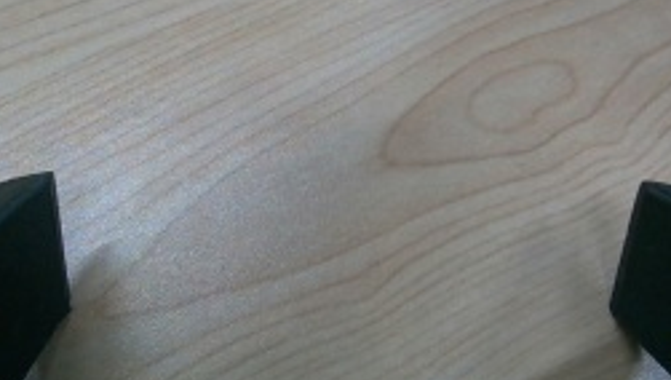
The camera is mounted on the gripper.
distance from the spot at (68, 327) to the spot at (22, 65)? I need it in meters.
0.055 meters
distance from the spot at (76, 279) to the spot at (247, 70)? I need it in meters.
0.051 meters
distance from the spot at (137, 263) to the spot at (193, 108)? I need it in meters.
0.032 meters
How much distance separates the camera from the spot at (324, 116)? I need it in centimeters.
11.2 centimeters
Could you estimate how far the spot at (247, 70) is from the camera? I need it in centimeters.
11.5 centimeters
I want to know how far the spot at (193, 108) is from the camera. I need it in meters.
0.110 meters
